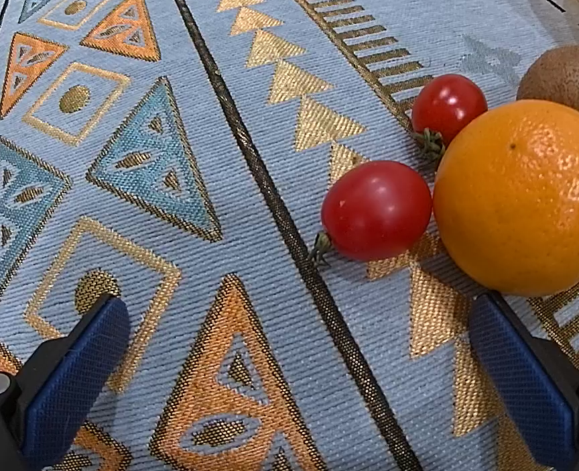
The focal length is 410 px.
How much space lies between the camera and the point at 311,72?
168mm

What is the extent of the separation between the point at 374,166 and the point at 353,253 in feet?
0.09

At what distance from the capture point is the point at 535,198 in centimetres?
8.5

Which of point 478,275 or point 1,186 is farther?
point 1,186

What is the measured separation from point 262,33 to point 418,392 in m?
0.17

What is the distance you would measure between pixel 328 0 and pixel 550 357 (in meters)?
0.20

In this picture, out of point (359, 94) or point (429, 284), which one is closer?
point (429, 284)

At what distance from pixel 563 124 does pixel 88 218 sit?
0.503 feet

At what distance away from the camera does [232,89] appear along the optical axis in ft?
0.54

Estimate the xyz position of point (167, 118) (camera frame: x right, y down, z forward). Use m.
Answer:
(-0.049, -0.046, 0.158)

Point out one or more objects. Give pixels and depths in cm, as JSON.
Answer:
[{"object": "patterned tablecloth", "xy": [160, 188], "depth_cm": 14.1}]

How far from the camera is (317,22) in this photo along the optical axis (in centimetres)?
18.8

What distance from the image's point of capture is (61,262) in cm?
12.7

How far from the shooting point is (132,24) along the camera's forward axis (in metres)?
0.19

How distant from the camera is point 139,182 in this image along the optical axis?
0.468ft

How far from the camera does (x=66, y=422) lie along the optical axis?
7.3cm

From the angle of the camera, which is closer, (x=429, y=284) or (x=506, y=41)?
(x=429, y=284)

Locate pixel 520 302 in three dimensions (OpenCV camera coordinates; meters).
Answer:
(0.073, 0.023, 0.116)
